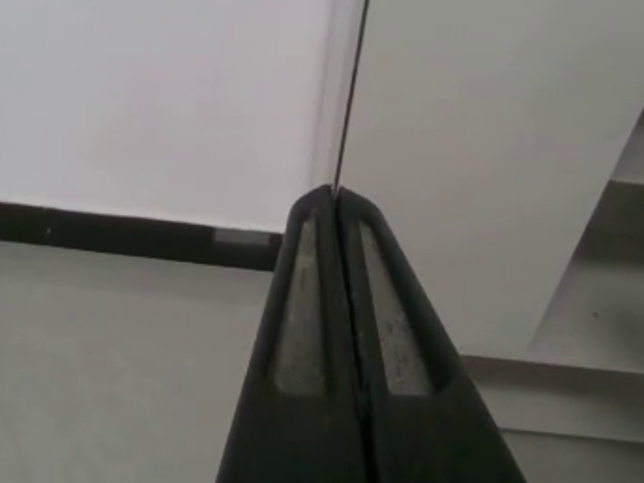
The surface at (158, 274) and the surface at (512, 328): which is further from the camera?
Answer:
The surface at (158, 274).
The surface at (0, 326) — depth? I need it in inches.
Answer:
~28.7 in.
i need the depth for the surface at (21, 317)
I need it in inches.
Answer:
~29.2 in.
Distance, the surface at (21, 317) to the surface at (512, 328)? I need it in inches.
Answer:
~23.0 in.
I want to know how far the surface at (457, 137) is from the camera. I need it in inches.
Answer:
~19.6 in.
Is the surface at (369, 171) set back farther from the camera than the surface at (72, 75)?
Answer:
No.
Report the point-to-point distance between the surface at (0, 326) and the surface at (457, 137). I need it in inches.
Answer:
~23.3 in.
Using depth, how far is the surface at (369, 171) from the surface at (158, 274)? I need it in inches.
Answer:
~16.3 in.
